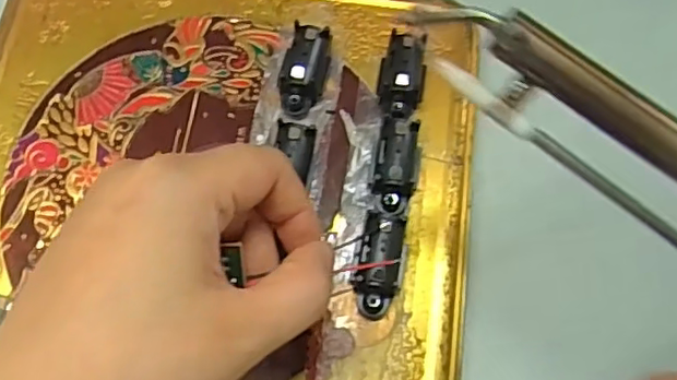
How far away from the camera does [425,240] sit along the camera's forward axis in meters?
0.241

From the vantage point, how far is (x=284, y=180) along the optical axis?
20.1cm

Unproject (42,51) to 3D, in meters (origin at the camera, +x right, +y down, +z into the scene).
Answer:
(-0.117, -0.054, 0.262)

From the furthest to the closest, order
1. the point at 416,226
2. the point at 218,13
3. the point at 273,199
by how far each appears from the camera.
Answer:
the point at 218,13 > the point at 416,226 > the point at 273,199

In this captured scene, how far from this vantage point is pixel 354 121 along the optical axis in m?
0.255

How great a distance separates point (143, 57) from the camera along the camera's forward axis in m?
0.261

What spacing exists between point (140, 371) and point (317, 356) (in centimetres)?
7.7

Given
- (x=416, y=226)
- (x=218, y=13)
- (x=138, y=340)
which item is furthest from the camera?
(x=218, y=13)

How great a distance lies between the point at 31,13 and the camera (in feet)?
0.875

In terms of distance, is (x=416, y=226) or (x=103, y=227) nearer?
(x=103, y=227)

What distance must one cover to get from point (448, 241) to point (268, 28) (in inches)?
4.37

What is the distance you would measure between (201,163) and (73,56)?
0.113 m

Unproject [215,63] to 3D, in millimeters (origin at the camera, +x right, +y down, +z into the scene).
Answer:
(-48, -50, 262)

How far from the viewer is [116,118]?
0.829 feet

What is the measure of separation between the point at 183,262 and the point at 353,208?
8.7cm

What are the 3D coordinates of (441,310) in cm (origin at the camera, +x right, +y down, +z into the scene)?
(3.6, 4.2, 23.4)

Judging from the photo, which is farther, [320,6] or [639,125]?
[320,6]

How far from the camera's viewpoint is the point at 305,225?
0.211 m

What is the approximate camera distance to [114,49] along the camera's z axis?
10.32 inches

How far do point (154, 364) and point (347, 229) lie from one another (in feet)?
0.317

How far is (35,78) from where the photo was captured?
0.846ft

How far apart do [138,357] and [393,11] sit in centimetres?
17.4

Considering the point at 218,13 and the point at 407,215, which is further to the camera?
the point at 218,13
